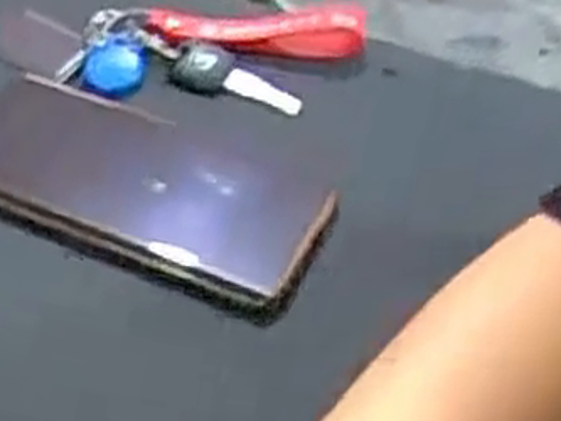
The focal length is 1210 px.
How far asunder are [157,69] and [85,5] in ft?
0.260

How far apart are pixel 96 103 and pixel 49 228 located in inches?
2.65

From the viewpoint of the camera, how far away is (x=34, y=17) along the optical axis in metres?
0.566

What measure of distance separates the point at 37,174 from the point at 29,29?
0.075m

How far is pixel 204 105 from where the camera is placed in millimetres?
545

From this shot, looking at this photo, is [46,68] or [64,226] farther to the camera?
[46,68]

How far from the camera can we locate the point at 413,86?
0.569 meters

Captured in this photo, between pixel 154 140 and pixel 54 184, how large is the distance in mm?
50

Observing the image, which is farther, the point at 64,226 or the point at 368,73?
the point at 368,73

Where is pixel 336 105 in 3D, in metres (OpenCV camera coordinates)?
(0.025, -0.048, 0.558)

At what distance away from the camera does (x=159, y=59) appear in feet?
1.829

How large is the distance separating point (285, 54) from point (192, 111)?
59mm

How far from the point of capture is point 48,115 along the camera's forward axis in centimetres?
52.9

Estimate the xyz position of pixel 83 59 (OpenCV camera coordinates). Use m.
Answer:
(-0.092, -0.071, 0.559)

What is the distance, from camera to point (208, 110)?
1.785 feet

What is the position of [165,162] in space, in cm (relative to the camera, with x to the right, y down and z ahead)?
(-5.2, -2.2, 54.1)

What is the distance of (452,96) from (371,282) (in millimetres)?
95

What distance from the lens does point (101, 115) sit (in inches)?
20.93

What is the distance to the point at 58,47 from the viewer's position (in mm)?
570

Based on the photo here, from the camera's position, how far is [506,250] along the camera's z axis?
0.428 metres
